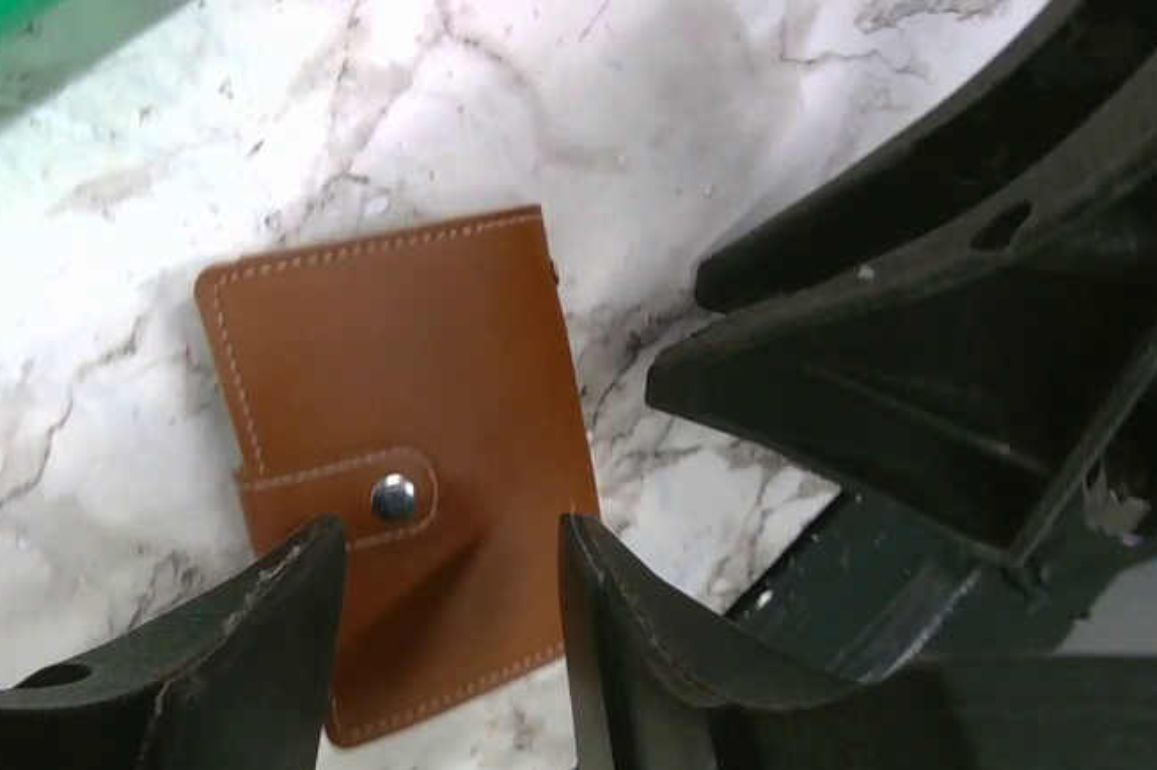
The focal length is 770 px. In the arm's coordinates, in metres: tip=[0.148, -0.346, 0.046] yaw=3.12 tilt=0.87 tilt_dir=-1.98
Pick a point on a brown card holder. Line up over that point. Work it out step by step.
Brown card holder: at (387, 336)
Spot straight below the gripper: (428, 518)
Gap right in the image: about -0.009 m
Gap up in the image: about 0.038 m
Image right, in the arm's axes = (cos(yaw), sin(yaw)) = (cos(3.12), sin(3.12)) = (-1.000, 0.022)
Image up, in the arm's axes = (-sin(yaw), cos(yaw)) = (-0.022, -1.000)
Move = gap right * image right + gap up * image up = -0.009 * (-1.000, 0.022) + 0.038 * (-0.022, -1.000) = (0.008, -0.038) m
New position = tip + move = (0.148, -0.346) + (0.008, -0.038) = (0.156, -0.384) m
Distance to move = sqrt(0.008^2 + (-0.038)^2) = 0.039 m
Lined up to begin with (within 0.02 m)? 0.039 >= 0.02, so no
